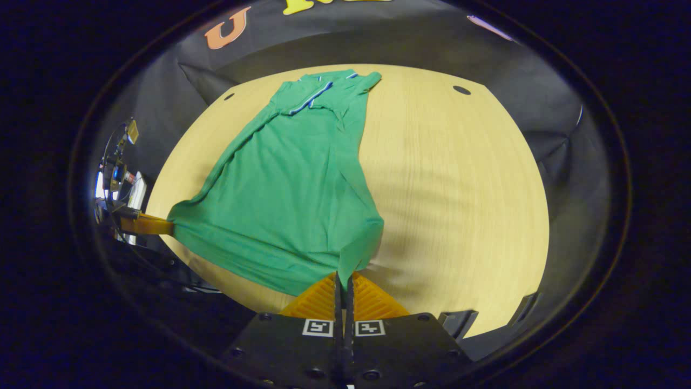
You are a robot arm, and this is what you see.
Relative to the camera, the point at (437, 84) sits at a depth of 22.2 cm.
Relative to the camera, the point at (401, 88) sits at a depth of 22.2 cm.
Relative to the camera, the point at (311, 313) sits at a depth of 6.9 cm.
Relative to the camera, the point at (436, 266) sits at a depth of 13.3 cm.
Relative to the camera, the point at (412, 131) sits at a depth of 18.5 cm.
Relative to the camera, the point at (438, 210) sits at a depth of 14.9 cm.
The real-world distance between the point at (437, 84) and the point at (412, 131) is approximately 18.1 cm.
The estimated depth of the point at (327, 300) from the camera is 8.1 cm.
